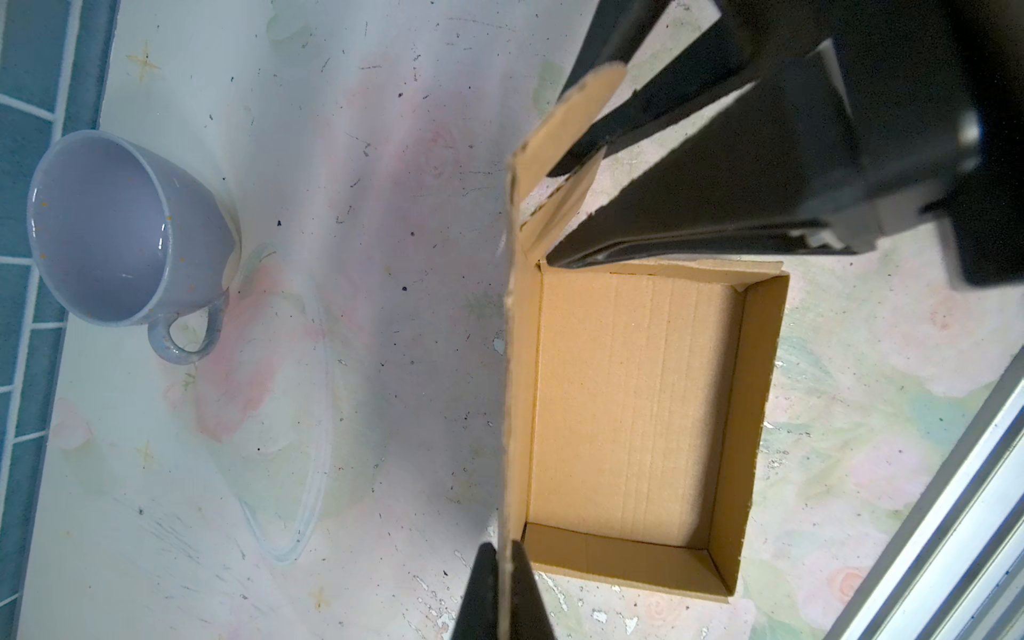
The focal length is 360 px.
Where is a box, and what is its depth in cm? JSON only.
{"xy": [641, 345], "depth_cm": 25.7}
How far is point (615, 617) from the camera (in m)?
0.293
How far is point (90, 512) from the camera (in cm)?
38.2
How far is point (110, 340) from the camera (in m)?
0.349
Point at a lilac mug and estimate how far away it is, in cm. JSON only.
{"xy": [133, 241], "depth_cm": 29.7}
